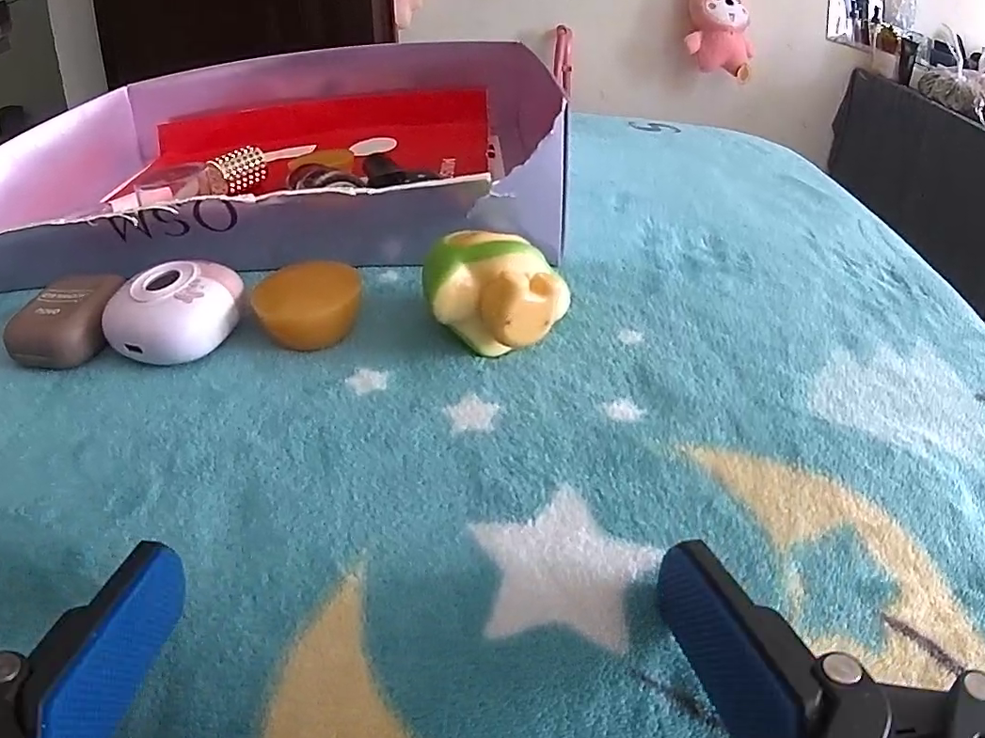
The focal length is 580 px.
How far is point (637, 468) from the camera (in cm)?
13.7
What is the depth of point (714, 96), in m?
1.12
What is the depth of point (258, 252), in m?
0.22
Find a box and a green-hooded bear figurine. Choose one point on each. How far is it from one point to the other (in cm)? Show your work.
Box: at (12, 210), depth ≈ 27.5 cm
Green-hooded bear figurine: at (488, 286), depth ≈ 16.0 cm
Gap in the image plane ≈ 27.7 cm
Depth gap = 27.5 − 16.0 = 11.5 cm
Straight-line distance = √(gap in the image plane² + depth gap²) = √(27.7² + 11.5²) = 30.0 cm
